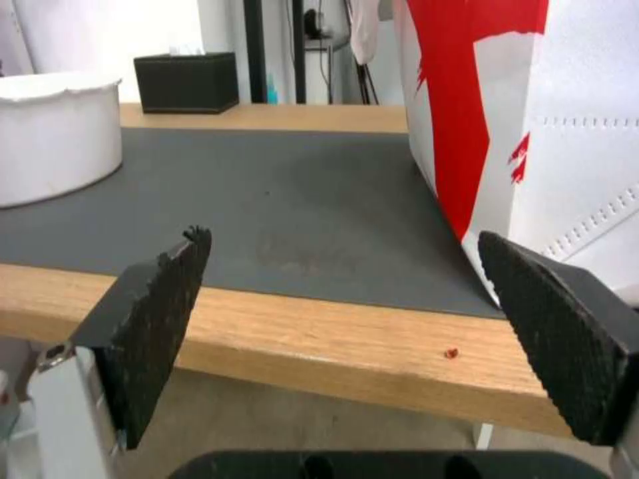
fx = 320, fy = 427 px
In this picture, how far from the camera is the surface at column 170, row 342? No need to be exact. roughly 95 mm
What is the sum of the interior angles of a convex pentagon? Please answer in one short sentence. The interior angles of a convex pentagon sum to 540 degrees.
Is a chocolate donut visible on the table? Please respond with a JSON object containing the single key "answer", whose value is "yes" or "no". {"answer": "no"}
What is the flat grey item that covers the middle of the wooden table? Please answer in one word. Mat
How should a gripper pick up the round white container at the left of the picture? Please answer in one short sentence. It should grasp the rim gently and keep the container upright while lifting it.
